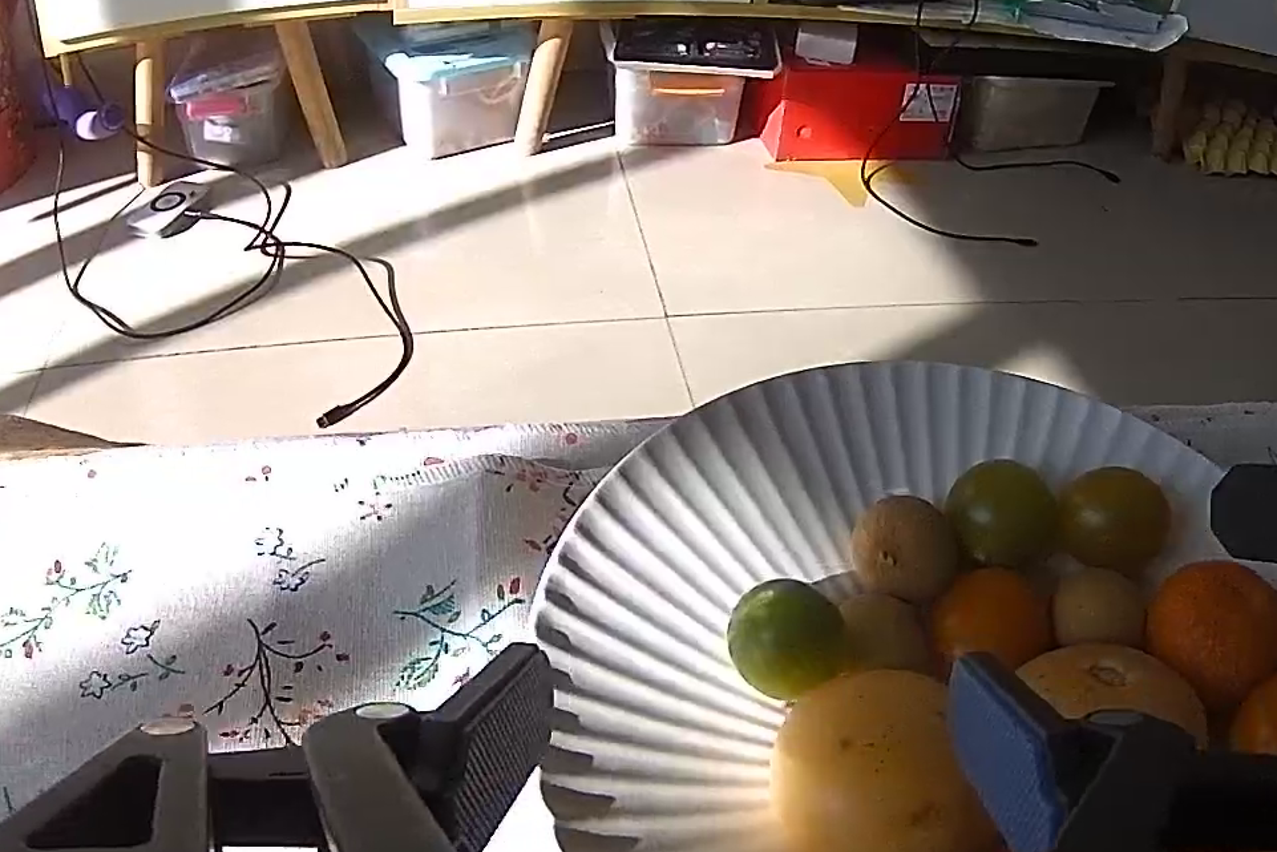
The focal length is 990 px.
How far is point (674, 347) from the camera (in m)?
0.845
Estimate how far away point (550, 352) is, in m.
0.819
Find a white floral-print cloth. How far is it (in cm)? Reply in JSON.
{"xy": [253, 589], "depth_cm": 23.1}
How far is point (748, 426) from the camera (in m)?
0.253
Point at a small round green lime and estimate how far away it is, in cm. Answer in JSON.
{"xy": [784, 625], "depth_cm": 20.8}
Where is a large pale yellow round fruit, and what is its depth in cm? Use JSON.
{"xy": [873, 799], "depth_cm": 17.5}
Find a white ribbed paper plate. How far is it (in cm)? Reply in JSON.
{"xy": [755, 487], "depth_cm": 24.8}
